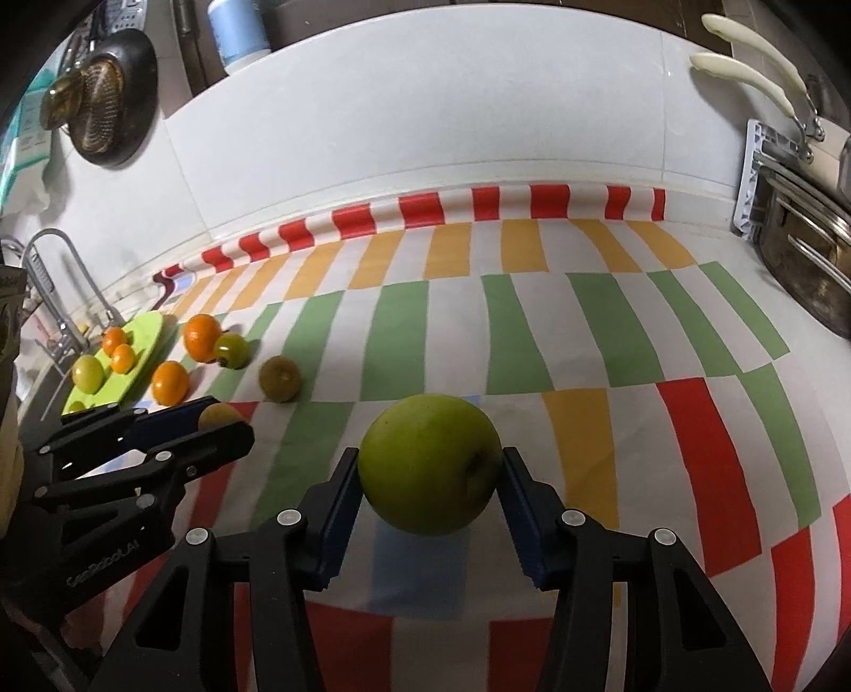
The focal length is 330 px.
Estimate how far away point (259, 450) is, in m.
0.17
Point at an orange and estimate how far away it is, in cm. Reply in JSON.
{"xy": [202, 330], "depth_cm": 21.7}
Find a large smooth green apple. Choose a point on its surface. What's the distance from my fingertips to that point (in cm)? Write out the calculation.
Where the fingertips would meet: at (432, 456), depth ≈ 12.9 cm
Large smooth green apple: at (430, 460), depth ≈ 8.8 cm
Ahead = object depth − fingertip depth = 8.8 − 12.9 = -4.1 cm
Right of the fingertips ≈ -0.1 cm
Down from the fingertips ≈ -1.1 cm
Straight-line distance = √(ahead² + right² + down²) = √((-4.1)² + (-0.1)² + (-1.1)²) = 4.2 cm
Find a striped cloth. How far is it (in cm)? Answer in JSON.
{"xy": [612, 352], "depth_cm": 17.5}
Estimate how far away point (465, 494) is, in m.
0.09
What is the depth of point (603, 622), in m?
0.04
